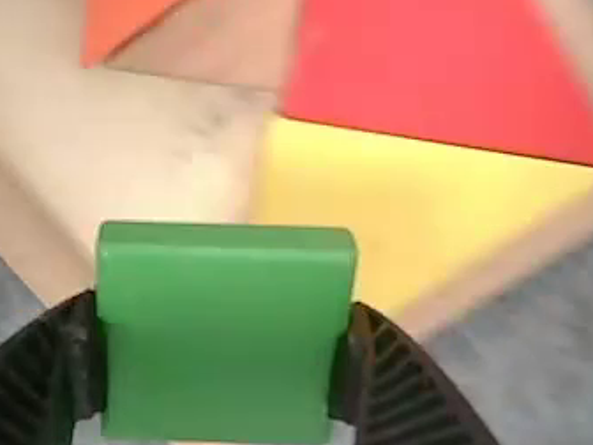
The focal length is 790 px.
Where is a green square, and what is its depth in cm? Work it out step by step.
Location: (225, 318)
Edge pixels: (104, 331), (339, 337)
Size in pixels = √((339 − 104)² + (337 − 331)²) = 235 px
Actual size ≈ 3.5 cm
Depth = focal length × actual size ÷ size in pixels = 790 × 3.5 ÷ 235 = 11.8 cm
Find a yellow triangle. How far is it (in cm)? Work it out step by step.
Location: (429, 209)
Edge pixels: (417, 297), (441, 144)
Size in pixels = √((441 − 417)² + (297 − 144)²) = 155 px
Actual size ≈ 3.3 cm
Depth = focal length × actual size ÷ size in pixels = 790 × 3.3 ÷ 155 = 16.8 cm
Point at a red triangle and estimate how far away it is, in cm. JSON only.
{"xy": [426, 41], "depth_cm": 14.7}
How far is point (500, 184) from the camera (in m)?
0.157
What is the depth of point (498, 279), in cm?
16.4
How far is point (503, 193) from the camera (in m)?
0.157
